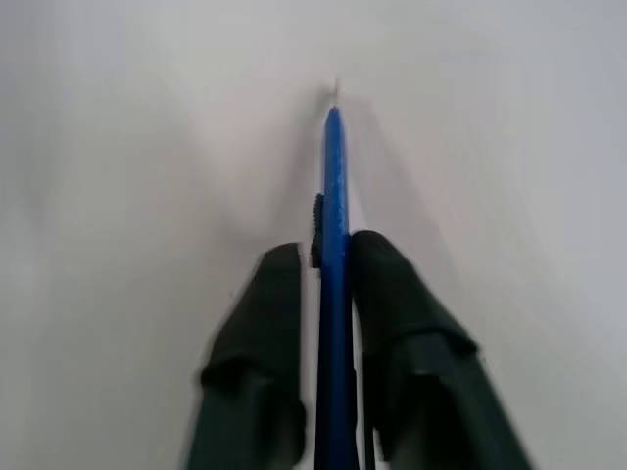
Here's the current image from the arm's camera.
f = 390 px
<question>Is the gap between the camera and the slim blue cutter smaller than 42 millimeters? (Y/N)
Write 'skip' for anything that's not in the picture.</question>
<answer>N</answer>
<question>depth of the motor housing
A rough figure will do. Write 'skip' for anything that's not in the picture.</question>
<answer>skip</answer>
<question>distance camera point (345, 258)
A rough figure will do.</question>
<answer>88 millimeters</answer>
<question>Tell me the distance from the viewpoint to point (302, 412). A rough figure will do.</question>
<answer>61 millimeters</answer>
